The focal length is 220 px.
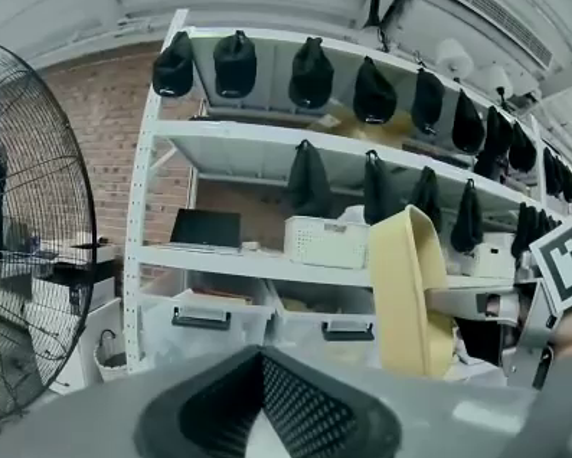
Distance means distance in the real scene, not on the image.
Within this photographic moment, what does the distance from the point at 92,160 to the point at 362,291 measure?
1842 mm

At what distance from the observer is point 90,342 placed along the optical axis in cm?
77.4

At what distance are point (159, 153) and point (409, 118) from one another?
134.5 centimetres

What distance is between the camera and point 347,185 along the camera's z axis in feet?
3.89

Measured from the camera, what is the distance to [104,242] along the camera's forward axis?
1.11 metres

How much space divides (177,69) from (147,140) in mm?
249

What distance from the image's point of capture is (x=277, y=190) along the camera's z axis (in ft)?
4.23

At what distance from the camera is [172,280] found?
87.0 centimetres

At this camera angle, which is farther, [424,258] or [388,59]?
[388,59]

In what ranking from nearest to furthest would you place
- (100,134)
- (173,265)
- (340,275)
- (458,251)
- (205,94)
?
1. (173,265)
2. (340,275)
3. (458,251)
4. (205,94)
5. (100,134)

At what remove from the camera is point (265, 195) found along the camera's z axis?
1278mm

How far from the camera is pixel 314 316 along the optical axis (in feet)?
1.94

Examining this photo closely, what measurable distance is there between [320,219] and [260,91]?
831mm

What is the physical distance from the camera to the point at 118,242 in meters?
1.16

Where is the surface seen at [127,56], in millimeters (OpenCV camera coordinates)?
(-1170, -1367, 1167)

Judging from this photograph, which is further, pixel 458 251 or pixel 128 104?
pixel 128 104

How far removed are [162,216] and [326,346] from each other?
1146 mm

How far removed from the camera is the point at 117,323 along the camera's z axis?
1.05 meters

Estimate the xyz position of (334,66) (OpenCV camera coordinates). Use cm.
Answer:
(21.2, -65.1, 76.9)

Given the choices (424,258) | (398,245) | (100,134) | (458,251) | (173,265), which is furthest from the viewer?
(100,134)

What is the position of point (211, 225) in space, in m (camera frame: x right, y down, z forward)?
(-0.321, -0.017, 0.898)

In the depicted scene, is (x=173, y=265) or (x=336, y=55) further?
(x=336, y=55)

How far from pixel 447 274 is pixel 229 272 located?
0.83m
